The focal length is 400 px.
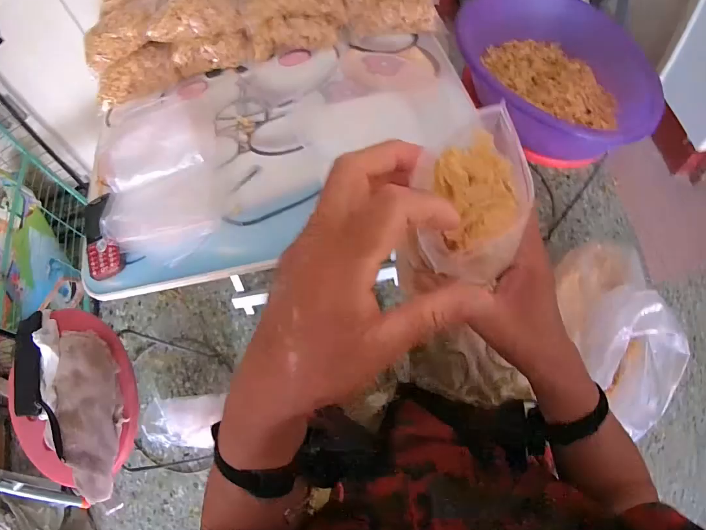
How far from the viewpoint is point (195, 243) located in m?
0.463

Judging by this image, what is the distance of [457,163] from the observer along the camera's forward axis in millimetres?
225

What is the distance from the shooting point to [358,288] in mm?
179

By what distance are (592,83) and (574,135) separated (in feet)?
0.617

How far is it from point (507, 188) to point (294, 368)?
0.158 metres

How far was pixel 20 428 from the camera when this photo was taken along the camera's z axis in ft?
1.600

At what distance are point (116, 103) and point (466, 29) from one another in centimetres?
60.0

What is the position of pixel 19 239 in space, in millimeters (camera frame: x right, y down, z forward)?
(-1145, -56, 1025)

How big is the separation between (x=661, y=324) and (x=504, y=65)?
53.3 centimetres

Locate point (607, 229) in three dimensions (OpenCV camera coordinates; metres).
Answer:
(0.764, -0.082, 1.014)

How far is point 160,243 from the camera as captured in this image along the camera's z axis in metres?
0.456

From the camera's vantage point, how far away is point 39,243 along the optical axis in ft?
3.205

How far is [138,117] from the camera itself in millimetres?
476

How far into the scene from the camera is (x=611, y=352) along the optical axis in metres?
0.508

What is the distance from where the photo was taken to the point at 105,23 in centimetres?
46.2

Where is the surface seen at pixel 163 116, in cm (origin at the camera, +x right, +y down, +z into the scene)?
(-26.0, -20.4, 48.1)
